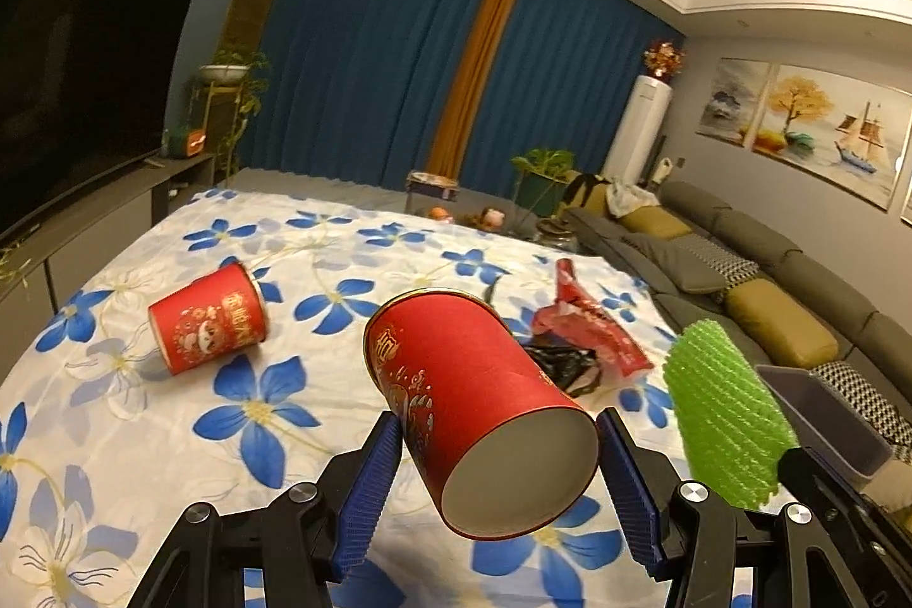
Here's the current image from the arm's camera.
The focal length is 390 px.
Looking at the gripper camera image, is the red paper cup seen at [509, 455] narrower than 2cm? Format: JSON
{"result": false}
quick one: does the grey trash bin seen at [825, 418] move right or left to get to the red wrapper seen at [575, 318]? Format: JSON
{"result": "left"}
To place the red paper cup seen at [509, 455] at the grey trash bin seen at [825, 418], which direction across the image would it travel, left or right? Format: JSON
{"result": "right"}
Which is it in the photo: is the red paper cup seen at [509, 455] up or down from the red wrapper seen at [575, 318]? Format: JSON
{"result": "down"}
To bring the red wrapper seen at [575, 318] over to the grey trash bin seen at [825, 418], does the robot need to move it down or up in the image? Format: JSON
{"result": "down"}
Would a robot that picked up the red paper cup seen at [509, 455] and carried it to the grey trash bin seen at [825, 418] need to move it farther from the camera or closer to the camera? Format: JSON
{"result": "farther"}
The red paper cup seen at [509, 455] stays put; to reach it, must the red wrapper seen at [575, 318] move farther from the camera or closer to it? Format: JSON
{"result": "closer"}
